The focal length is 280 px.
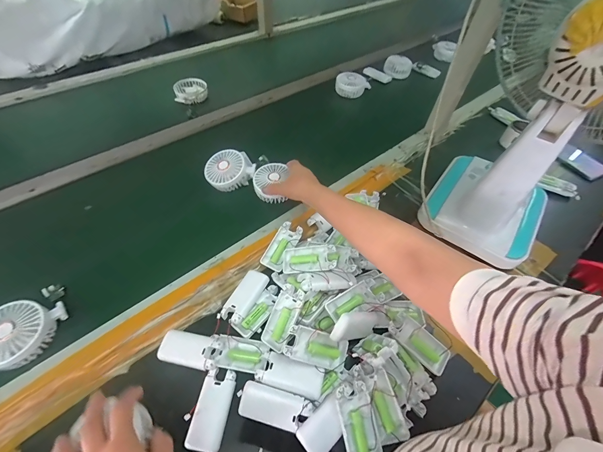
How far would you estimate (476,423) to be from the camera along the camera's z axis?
258mm

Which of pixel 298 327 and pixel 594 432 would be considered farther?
pixel 298 327

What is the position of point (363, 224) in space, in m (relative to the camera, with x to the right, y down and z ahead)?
(0.089, -0.003, 0.401)

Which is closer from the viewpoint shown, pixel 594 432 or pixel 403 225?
pixel 594 432

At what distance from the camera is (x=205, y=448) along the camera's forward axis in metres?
0.353

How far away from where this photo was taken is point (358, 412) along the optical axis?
36.2cm

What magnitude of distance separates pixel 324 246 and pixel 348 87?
23.75 inches

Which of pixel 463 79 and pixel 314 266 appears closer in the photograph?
pixel 314 266

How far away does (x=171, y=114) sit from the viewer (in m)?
1.079

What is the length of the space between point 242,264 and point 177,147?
436 millimetres

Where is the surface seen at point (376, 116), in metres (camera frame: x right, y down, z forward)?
(0.248, -0.365, 0.932)

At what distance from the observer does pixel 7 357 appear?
1.210ft

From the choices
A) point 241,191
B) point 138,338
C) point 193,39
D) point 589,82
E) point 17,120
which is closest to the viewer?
point 589,82

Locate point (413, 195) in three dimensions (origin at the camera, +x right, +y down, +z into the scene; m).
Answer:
(0.252, -0.070, 0.634)

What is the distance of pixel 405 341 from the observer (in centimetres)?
41.9

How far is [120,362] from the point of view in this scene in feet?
1.356

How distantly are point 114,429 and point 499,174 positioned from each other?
60.5cm

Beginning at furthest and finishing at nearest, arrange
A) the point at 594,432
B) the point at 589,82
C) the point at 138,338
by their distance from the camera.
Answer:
1. the point at 138,338
2. the point at 589,82
3. the point at 594,432

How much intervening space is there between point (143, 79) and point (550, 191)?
1.256 m

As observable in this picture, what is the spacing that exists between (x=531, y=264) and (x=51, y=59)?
1351 mm

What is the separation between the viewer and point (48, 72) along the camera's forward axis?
85.2 centimetres

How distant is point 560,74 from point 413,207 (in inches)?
13.21

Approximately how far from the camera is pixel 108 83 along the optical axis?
92.8cm
